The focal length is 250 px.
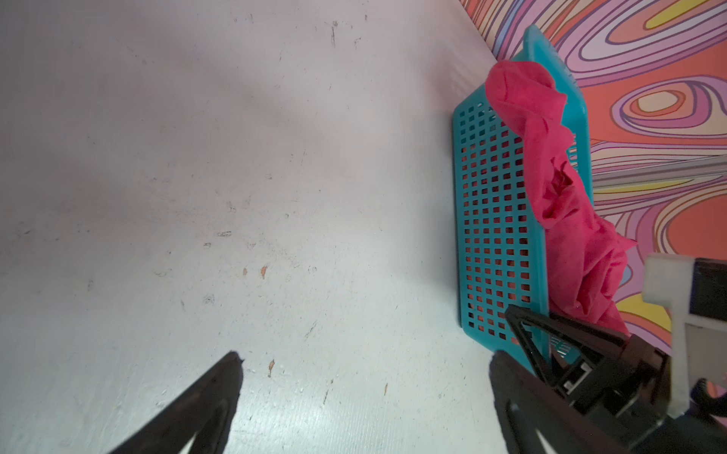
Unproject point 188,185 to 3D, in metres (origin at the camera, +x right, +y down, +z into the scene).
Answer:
(-0.107, -0.022, 0.153)

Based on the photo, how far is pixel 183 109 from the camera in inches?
6.05

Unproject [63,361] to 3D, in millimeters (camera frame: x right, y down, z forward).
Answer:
(-142, 61, 120)

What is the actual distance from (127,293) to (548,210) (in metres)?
0.319

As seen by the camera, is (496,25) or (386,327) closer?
(386,327)

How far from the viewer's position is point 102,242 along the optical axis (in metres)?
0.129

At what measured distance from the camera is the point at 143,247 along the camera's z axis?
13.9cm

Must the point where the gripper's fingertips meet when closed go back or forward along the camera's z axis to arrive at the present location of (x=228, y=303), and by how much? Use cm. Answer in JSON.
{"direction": "forward", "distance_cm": 7.0}

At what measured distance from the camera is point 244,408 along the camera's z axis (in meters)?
0.167

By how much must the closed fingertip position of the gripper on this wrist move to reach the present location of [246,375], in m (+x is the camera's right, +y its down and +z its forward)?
(-0.078, 0.044, 0.075)

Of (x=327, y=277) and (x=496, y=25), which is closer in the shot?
(x=327, y=277)

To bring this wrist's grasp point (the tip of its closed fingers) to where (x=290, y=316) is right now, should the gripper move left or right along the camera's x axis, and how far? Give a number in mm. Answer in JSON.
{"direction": "left", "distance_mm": 55}

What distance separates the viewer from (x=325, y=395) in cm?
20.5

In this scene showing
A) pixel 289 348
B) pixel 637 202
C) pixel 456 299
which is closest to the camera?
pixel 289 348

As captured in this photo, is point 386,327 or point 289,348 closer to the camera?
point 289,348

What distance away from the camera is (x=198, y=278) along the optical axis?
0.507 ft

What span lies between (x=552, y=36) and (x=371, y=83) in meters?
0.400

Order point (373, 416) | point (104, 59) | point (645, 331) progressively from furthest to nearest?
point (645, 331) → point (373, 416) → point (104, 59)

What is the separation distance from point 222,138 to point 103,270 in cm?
9.2

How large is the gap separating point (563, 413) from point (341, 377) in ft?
0.602

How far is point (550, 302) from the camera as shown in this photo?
0.265 metres

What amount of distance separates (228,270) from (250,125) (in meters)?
0.094

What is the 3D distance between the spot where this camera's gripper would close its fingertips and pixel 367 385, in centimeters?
16.4

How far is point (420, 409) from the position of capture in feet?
0.907

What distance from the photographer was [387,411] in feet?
0.806

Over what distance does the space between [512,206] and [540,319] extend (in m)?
0.106

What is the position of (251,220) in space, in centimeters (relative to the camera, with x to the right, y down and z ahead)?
(-7.8, -0.2, 17.6)
